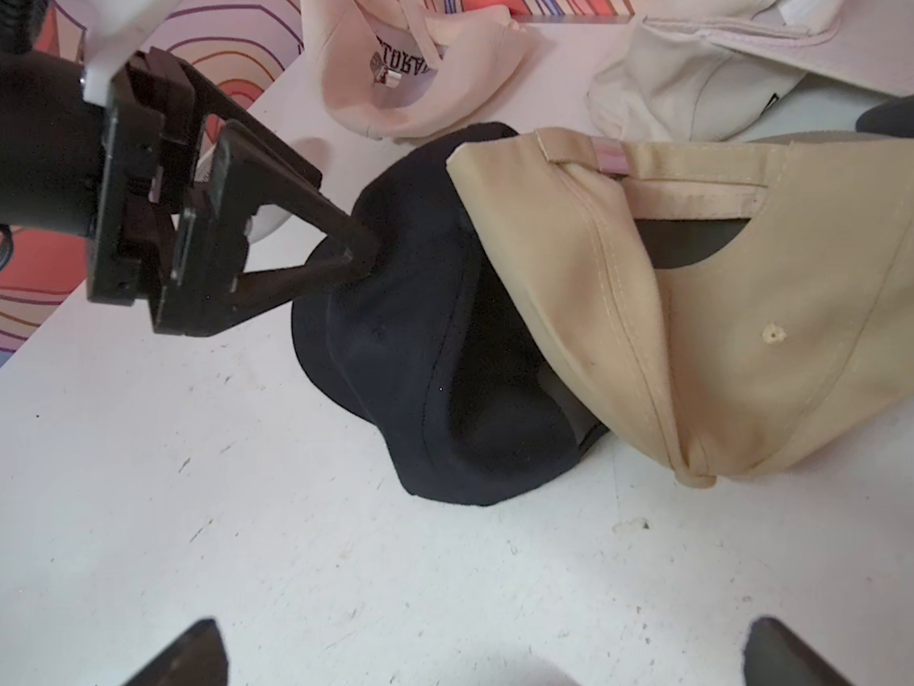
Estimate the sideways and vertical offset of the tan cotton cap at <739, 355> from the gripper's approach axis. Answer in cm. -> right: 10.9 cm; down: 2.6 cm
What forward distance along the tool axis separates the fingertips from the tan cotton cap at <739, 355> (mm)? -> approximately 151 mm
